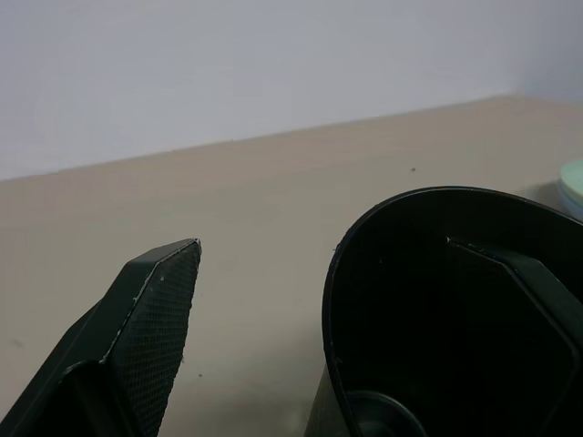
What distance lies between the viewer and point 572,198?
309 mm

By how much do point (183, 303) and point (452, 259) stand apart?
2.78 inches

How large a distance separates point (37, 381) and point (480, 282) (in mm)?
88

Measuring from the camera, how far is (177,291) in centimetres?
8.2

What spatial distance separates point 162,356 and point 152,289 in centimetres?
1.5

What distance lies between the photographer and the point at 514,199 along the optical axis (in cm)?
11.5

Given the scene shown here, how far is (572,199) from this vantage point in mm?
309

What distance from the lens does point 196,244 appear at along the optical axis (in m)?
0.097

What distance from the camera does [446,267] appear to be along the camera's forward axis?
4.02 inches

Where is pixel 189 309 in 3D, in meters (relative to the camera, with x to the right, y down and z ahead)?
(-0.026, 0.023, 0.092)

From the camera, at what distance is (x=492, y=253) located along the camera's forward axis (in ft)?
0.258

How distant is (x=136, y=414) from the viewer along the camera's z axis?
62 mm

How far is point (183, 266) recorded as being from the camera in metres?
0.086

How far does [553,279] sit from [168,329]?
7.9 centimetres

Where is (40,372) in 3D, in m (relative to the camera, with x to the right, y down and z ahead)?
(-0.040, 0.024, 0.056)

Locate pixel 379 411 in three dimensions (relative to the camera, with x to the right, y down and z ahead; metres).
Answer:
(0.042, 0.092, 0.171)

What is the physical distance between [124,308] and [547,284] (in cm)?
7.8

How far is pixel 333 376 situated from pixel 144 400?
0.116ft
